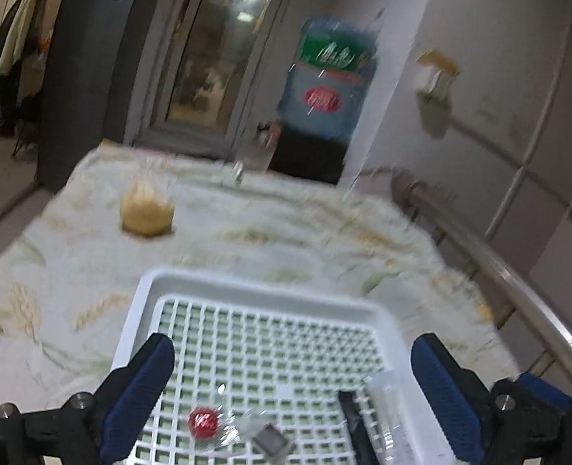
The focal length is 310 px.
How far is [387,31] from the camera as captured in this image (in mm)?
858

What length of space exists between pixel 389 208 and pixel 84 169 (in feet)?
2.335

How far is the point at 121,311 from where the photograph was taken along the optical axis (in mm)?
292

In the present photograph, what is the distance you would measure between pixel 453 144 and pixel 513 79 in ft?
1.217

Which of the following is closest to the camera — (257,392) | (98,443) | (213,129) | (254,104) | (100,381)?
(98,443)

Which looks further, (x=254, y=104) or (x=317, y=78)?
(x=254, y=104)

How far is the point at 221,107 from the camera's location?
2538 mm

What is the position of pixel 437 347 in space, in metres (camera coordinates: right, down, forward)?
(0.052, 0.039, 0.092)

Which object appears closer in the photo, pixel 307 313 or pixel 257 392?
pixel 257 392

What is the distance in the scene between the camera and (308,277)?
469mm

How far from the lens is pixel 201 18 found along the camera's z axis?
207.5 cm

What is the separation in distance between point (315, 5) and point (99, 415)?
2447 millimetres

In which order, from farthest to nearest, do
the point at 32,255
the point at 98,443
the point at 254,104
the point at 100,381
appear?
the point at 254,104, the point at 32,255, the point at 100,381, the point at 98,443

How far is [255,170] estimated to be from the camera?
2.297ft

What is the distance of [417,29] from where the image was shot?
68.5cm

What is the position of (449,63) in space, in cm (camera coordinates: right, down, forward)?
(48.2, -51.4, 72.6)

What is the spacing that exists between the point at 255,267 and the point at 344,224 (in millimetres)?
277

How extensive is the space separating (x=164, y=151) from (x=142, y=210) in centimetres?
192.1

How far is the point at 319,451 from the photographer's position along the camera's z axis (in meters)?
0.221

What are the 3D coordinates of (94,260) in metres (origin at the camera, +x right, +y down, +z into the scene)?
(-0.248, 0.033, 0.342)

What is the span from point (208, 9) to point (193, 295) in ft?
8.705

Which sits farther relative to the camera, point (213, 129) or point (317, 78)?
point (213, 129)

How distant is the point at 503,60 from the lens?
725 millimetres
